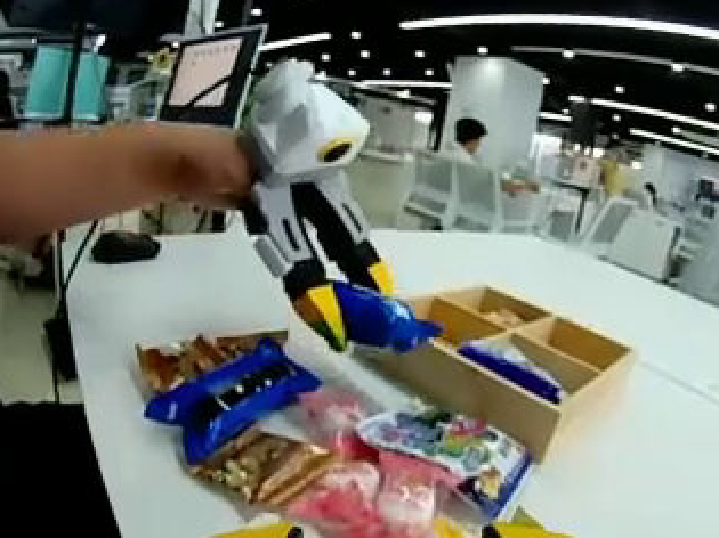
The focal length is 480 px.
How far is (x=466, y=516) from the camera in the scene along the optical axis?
0.812 ft

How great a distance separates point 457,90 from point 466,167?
2.584 metres

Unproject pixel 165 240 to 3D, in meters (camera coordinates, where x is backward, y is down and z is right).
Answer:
(-0.711, -0.048, -0.303)

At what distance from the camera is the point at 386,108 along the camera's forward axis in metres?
5.265

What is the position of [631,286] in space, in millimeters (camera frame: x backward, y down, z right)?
(-922, 28, 584)

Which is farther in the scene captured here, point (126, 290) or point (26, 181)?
point (126, 290)

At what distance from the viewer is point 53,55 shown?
4.344 ft

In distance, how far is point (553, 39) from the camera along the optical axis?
473.5cm

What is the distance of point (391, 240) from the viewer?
0.941 m

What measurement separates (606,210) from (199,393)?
2529 mm

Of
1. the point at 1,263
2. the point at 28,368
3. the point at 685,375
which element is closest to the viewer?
the point at 685,375

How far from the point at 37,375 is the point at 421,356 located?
1.758 m

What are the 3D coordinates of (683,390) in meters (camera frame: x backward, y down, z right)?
(-0.445, 0.134, 0.368)

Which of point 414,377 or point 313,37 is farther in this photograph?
point 313,37

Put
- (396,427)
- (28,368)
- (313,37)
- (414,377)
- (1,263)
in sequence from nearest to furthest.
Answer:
(396,427) → (414,377) → (28,368) → (1,263) → (313,37)

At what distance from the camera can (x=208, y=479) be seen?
249 millimetres

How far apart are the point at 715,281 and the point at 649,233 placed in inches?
167.85

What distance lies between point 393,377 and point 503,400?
108 mm

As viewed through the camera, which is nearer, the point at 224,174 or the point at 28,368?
the point at 224,174

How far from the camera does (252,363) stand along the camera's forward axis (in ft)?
1.015

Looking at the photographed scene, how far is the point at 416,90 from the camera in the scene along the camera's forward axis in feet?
17.801

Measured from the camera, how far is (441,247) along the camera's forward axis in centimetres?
94.5

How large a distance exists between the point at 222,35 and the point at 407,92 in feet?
16.035
